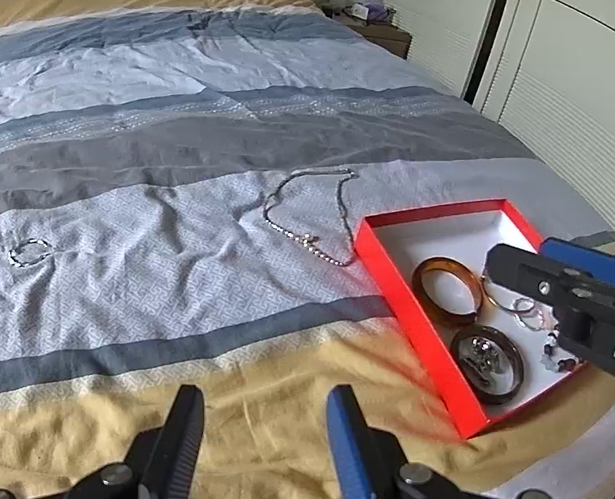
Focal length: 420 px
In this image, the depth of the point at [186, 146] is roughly 466 mm.
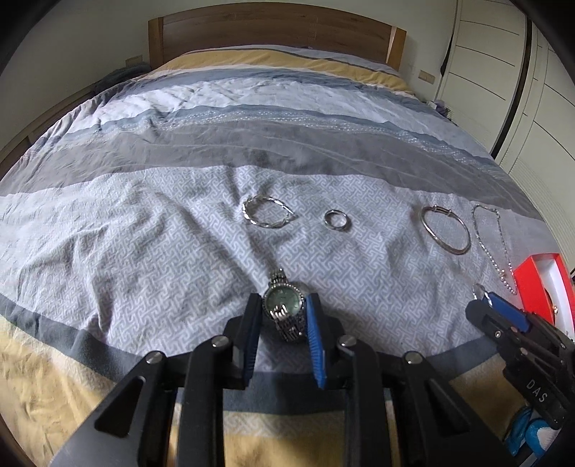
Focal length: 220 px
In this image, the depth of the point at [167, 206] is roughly 168 mm.
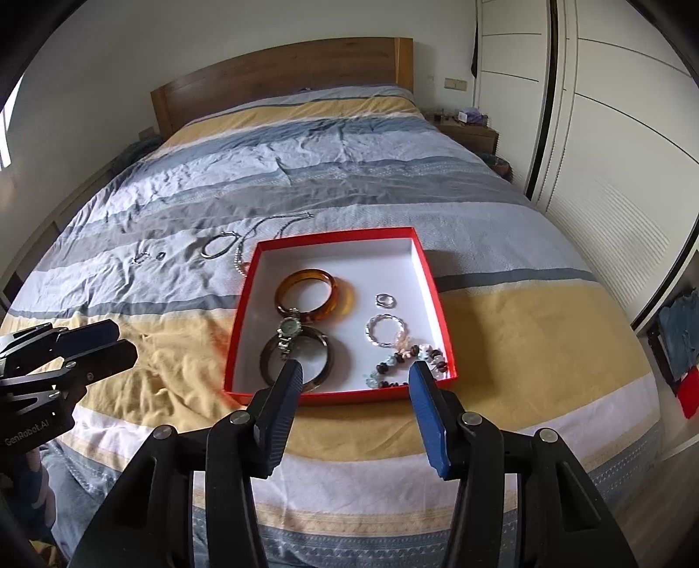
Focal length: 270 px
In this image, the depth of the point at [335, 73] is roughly 1271 mm.
